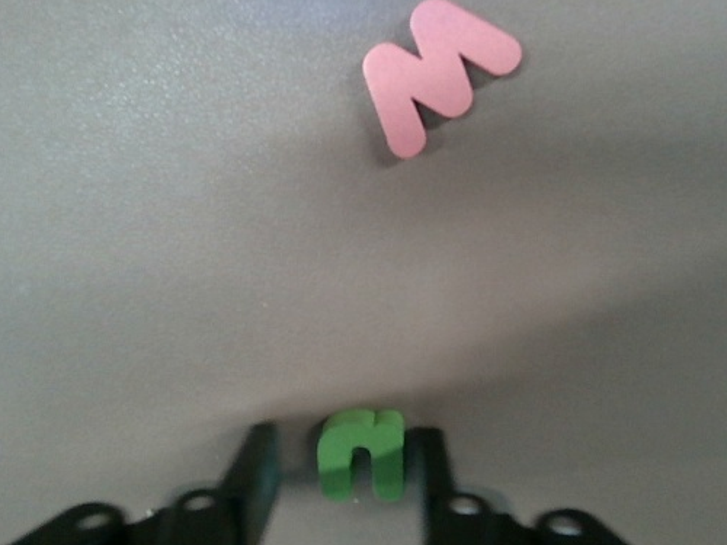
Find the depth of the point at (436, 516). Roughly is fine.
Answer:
0.11 meters
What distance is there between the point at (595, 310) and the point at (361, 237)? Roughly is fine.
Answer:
0.06 meters
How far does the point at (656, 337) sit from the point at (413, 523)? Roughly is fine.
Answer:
0.09 meters
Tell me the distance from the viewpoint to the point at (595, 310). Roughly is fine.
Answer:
0.14 meters
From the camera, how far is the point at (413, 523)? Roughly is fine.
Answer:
0.16 meters
